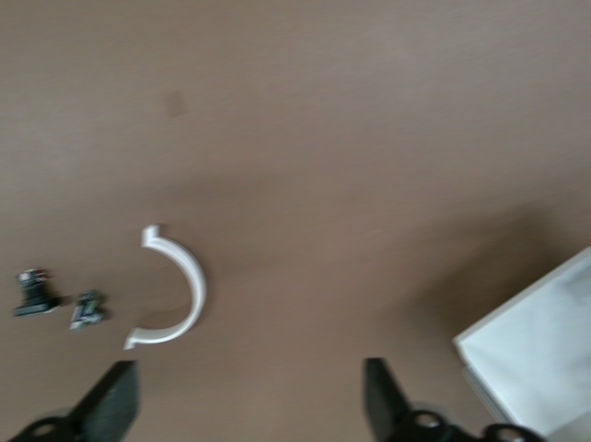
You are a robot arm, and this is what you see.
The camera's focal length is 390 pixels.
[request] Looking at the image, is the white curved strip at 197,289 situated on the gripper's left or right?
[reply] left
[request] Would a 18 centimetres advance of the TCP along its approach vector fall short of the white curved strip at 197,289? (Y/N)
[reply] Y
